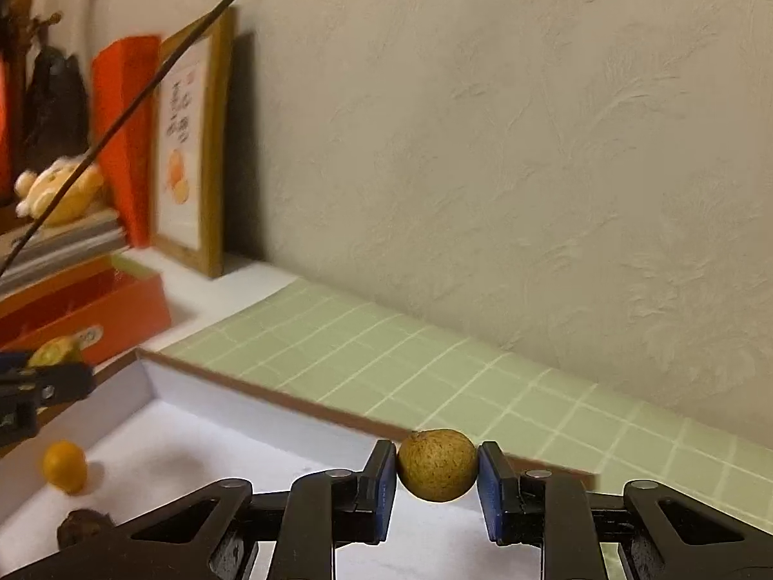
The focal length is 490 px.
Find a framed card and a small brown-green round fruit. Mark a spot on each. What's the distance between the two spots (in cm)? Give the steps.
Framed card: at (185, 186), depth ≈ 56.3 cm
Small brown-green round fruit: at (436, 460), depth ≈ 13.1 cm
Difference across the image ≈ 41.5 cm
Depth difference = 56.3 - 13.1 = 43.2 cm
Total distance = √(difference across the image² + depth difference²) = √(41.5² + 43.2²) = 59.9 cm
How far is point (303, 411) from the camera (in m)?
0.268
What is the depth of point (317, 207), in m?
0.516
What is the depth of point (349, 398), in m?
0.338
